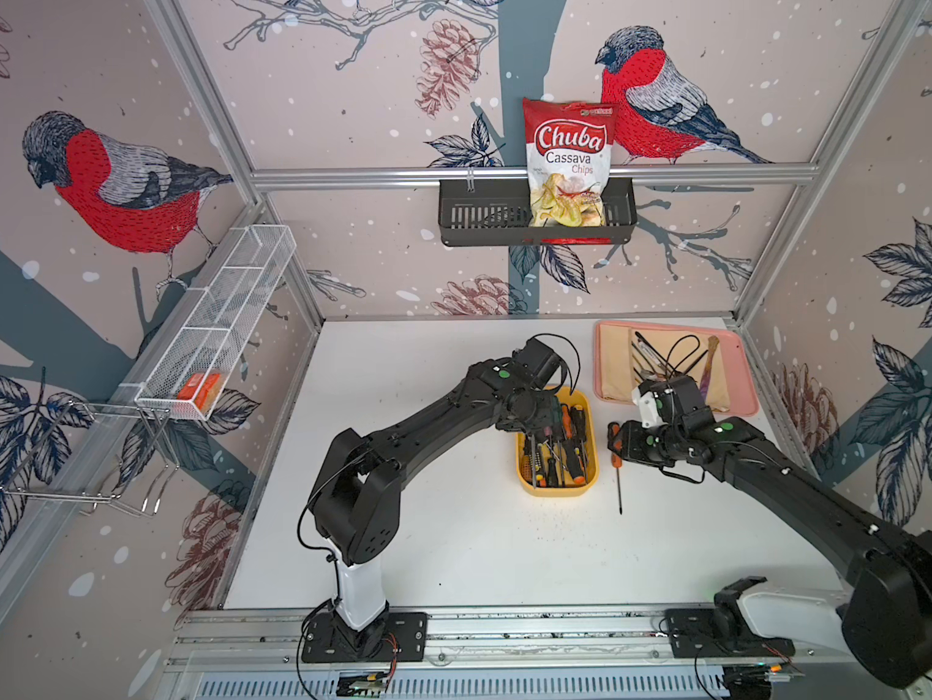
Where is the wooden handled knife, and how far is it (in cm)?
(714, 340), 116.7 cm
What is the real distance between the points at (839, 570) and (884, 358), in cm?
53.7
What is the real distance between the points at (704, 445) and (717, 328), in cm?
72.4
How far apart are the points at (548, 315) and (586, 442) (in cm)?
44.4
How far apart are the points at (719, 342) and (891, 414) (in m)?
0.410
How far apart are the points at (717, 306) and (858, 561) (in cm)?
92.7
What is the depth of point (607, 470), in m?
0.945
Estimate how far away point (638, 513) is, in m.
0.883
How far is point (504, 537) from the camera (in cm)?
85.5
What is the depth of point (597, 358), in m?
1.129
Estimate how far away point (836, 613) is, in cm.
47.6
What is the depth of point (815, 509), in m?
0.479
